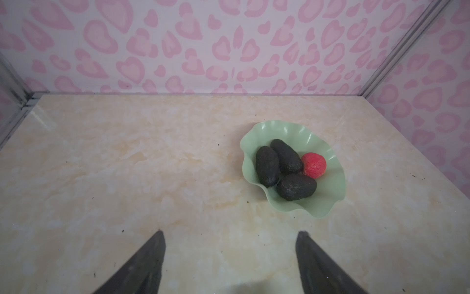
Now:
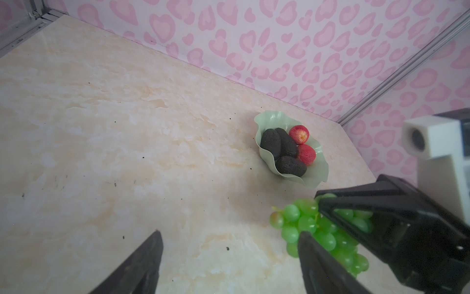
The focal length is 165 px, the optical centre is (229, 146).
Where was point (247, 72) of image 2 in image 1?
[232, 80]
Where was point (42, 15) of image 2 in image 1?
[27, 101]
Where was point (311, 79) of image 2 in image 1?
[310, 60]
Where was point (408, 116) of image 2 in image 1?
[458, 64]
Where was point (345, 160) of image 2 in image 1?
[374, 145]
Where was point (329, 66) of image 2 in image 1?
[329, 38]
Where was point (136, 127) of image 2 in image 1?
[114, 196]
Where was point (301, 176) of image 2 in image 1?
[310, 197]
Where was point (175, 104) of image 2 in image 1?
[155, 152]
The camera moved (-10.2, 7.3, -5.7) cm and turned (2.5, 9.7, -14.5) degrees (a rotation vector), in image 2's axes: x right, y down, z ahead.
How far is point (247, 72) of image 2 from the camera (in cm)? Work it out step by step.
In image 1: (232, 80)
Lens distortion: small, but non-square pixels can throw off triangulation
Estimated depth ≈ 63.2 cm
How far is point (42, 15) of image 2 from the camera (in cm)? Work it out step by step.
In image 1: (27, 101)
Lens distortion: small, but non-square pixels can throw off triangulation
Estimated depth ≈ 42.2 cm
